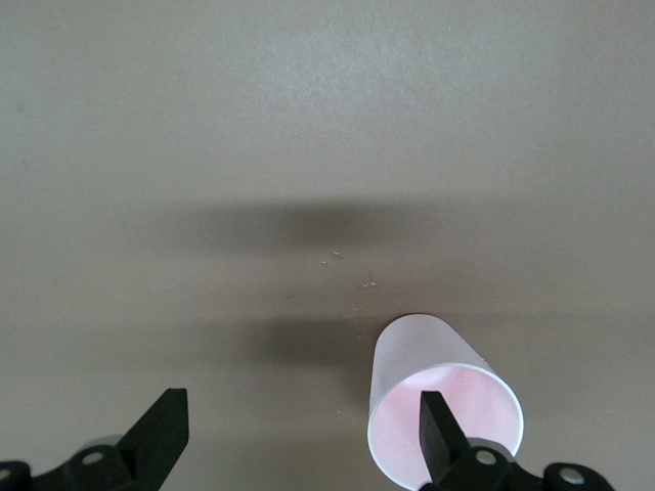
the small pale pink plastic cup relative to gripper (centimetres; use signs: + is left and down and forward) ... [-6, -1, 4]
